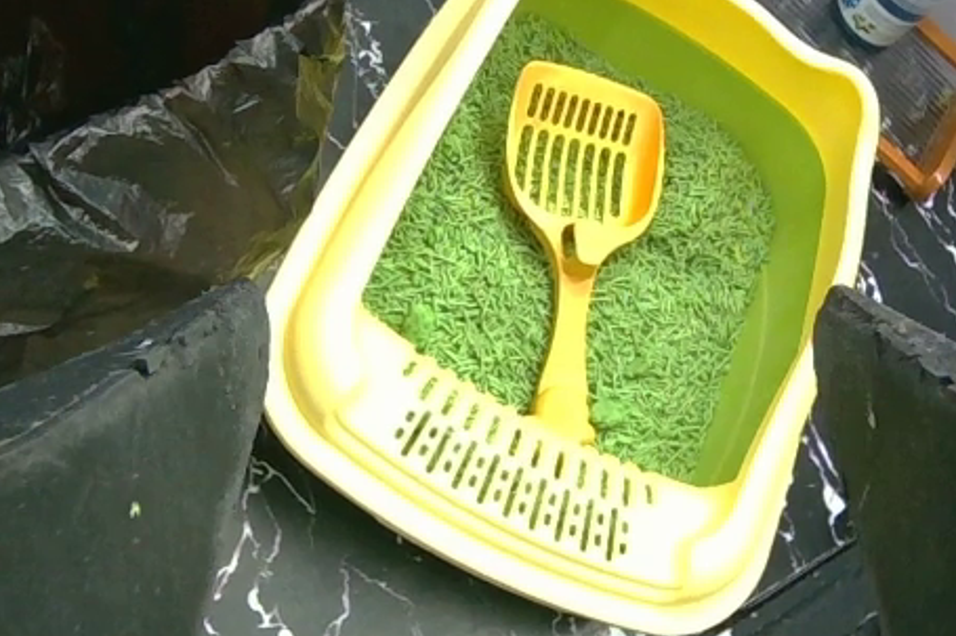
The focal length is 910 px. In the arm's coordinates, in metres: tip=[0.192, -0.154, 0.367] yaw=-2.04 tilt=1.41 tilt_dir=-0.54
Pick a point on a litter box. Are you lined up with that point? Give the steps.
Litter box: at (627, 546)
Going straight down, the gripper lands at: (235, 563)
Offset right in the picture: about 0.161 m
Offset up in the picture: about 0.005 m
Picture right, in the arm's axes = (cos(yaw), sin(yaw)) = (cos(-2.04), sin(-2.04)) = (-0.452, -0.892)
Picture up, in the arm's axes = (-sin(yaw), cos(yaw)) = (0.892, -0.452)
Move = offset right * picture right + offset up * picture up = 0.161 * (-0.452, -0.892) + 0.005 * (0.892, -0.452) = (-0.068, -0.146) m
Target = tip + move = (0.192, -0.154) + (-0.068, -0.146) = (0.124, -0.300) m
Distance to move = sqrt((-0.068)^2 + (-0.146)^2) = 0.161 m
Lined up (within 0.02 m)? 0.161 >= 0.02, so no
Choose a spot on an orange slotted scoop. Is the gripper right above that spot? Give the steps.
Orange slotted scoop: at (585, 126)
Going straight down, the gripper lands at: (235, 563)
Offset right in the picture: about 0.168 m
Offset up in the picture: about 0.269 m
Picture right, in the arm's axes = (cos(yaw), sin(yaw)) = (cos(-2.04), sin(-2.04)) = (-0.452, -0.892)
Picture up, in the arm's axes = (-sin(yaw), cos(yaw)) = (0.892, -0.452)
Move = offset right * picture right + offset up * picture up = 0.168 * (-0.452, -0.892) + 0.269 * (0.892, -0.452) = (0.164, -0.271) m
Target = tip + move = (0.192, -0.154) + (0.164, -0.271) = (0.356, -0.425) m
Distance to move = sqrt(0.164^2 + (-0.271)^2) = 0.317 m
Lined up (within 0.02 m)? 0.317 >= 0.02, so no
